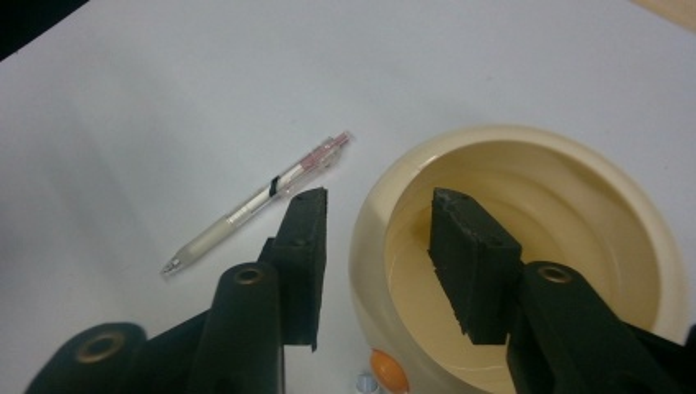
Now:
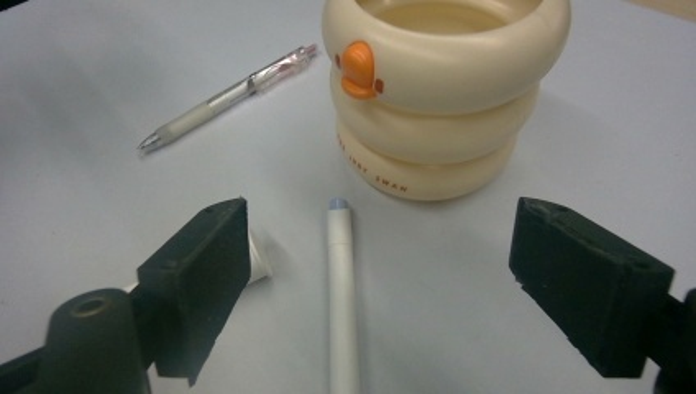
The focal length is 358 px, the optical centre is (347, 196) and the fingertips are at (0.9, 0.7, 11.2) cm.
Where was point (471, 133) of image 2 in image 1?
out of view
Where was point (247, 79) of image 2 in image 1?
[269, 186]
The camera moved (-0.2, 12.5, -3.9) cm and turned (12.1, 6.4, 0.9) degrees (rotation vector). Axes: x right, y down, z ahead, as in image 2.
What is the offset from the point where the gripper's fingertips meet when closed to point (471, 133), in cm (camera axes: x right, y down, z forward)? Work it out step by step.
In image 1: out of view, so can't triangulate
Depth by eye: about 15.0 cm
Right of the camera = (x - centre x) * depth / focal length = (471 - 347) * 15.0 / 358 = 5.2 cm
Down from the camera = (y - centre y) * depth / focal length = (133 - 196) * 15.0 / 358 = -2.6 cm
From the fingertips = (right, down, depth) - fingertips = (5.2, -2.6, 15.0) - (0.9, 0.7, 11.2) = (4.3, -3.3, 3.8) cm
Is that point where the fingertips would close? no
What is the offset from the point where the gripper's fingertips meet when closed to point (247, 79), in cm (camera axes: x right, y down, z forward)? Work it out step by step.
In image 1: (269, 186)
Lens distortion: small
Without the rotation = (269, 186) rotated by (-12.1, -6.4, -0.9) degrees = (224, 265)
Disparity in y = 265 - 79 = 186 px
Pixels from centre = 265 - 196 = 69 px
Depth = (focal length * move down - pixels from centre * move ahead) / disparity = (358 * 12.5 - 69 * (-3.9)) / 186 = (4475 - (-269.1)) / 186 = 4744.1 / 186 = 25.5 cm
Right of the camera = (x - centre x) * depth / focal length = (247 - 347) * 25.5 / 358 = -7.1 cm
Down from the camera = (y - centre y) * depth / focal length = (79 - 196) * 25.5 / 358 = -8.3 cm
From the fingertips = (right, down, depth) - fingertips = (-7.1, -8.3, 25.5) - (0.9, 0.7, 11.2) = (-8.0, -9.0, 14.3) cm
Is that point where the fingertips would close? no
